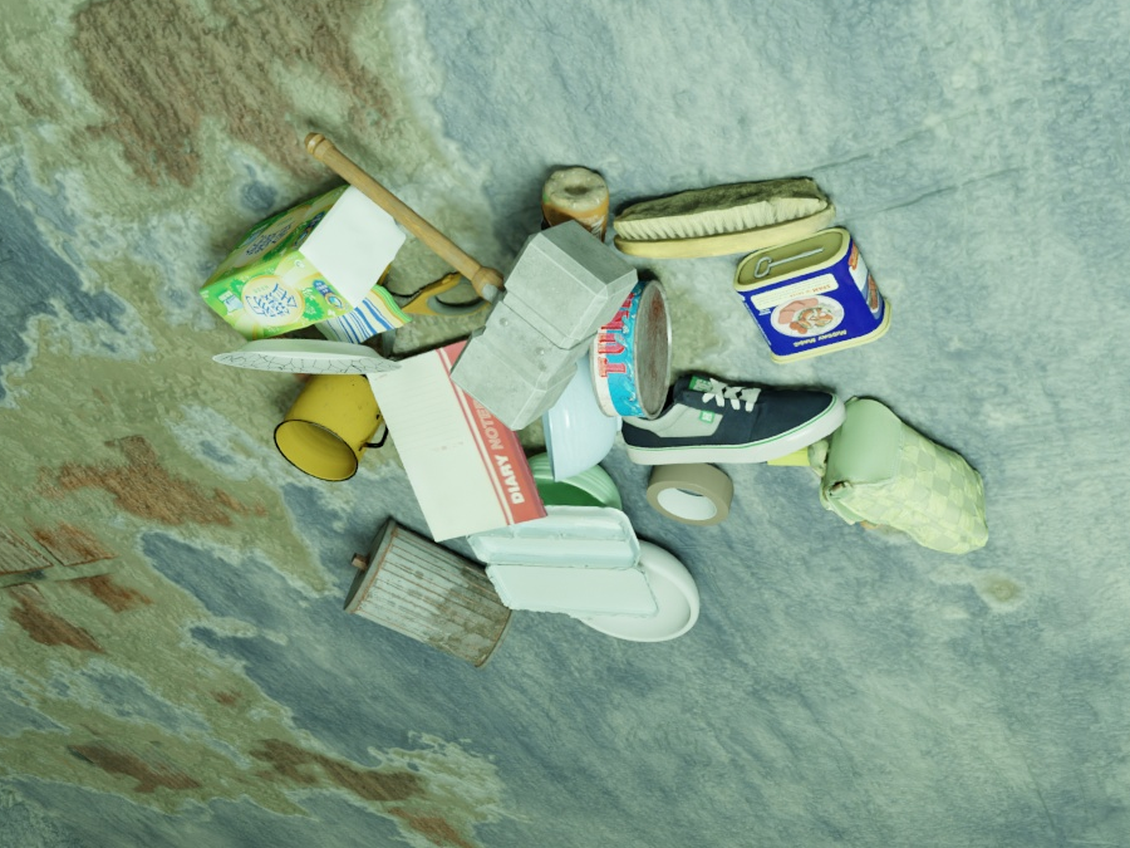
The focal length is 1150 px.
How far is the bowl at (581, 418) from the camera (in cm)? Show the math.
Opposite edges: (583, 357), (557, 479)
Real size ~ 12.6 cm
Apparent size = sqrt((583 - 557)**2 + (479 - 357)**2) = 125 px
Distance from the camera = focal length * real size / apparent size = 1150 * 12.6 / 125 = 115.9 cm
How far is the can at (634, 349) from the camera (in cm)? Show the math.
Opposite edges: (642, 280), (639, 419)
Real size ~ 13.0 cm
Apparent size = sqrt((642 - 639)**2 + (419 - 280)**2) = 139 px
Distance from the camera = focal length * real size / apparent size = 1150 * 13.0 / 139 = 107.6 cm
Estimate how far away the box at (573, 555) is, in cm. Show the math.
Opposite edges: (467, 543), (640, 549)
Real size ~ 19.8 cm
Apparent size = sqrt((640 - 467)**2 + (549 - 543)**2) = 173 px
Distance from the camera = focal length * real size / apparent size = 1150 * 19.8 / 173 = 131.6 cm
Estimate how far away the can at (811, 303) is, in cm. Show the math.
Opposite edges: (751, 316), (874, 277)
Real size ~ 11.5 cm
Apparent size = sqrt((874 - 751)**2 + (316 - 277)**2) = 129 px
Distance from the camera = focal length * real size / apparent size = 1150 * 11.5 / 129 = 102.5 cm
